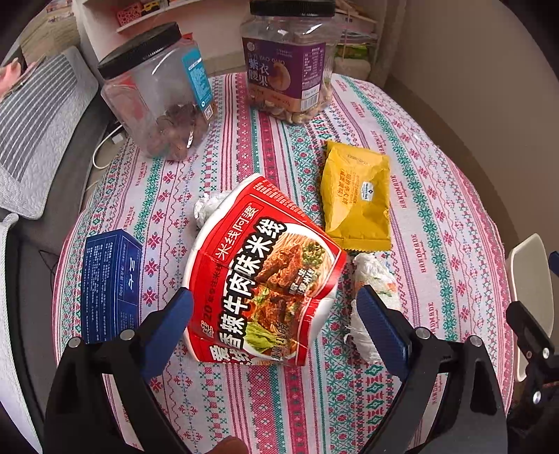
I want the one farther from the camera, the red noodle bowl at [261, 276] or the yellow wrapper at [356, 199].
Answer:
yellow wrapper
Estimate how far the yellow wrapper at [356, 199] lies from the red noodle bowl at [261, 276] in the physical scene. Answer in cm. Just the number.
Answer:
13
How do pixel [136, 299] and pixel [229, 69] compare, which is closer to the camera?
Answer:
pixel [136, 299]
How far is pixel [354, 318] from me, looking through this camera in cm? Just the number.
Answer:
14
